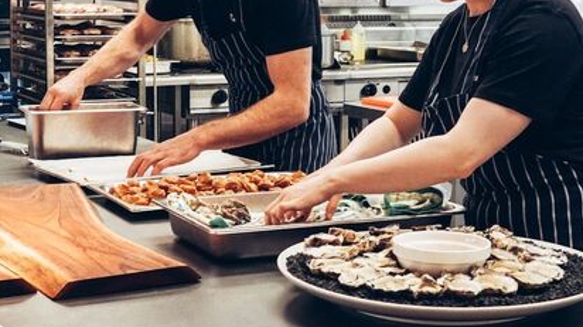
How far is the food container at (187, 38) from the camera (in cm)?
616.0
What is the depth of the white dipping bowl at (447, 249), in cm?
171.2
